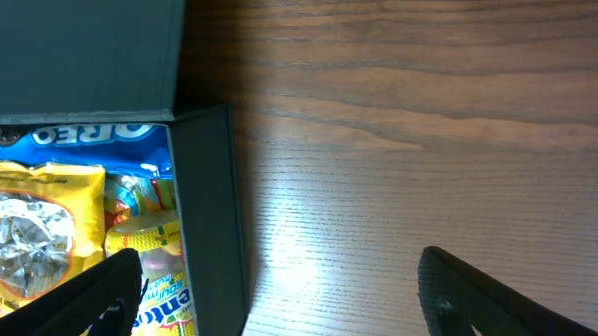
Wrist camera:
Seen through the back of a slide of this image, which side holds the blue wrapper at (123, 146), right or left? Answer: Right.
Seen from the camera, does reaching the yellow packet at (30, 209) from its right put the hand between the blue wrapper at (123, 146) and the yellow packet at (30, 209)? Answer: Yes.
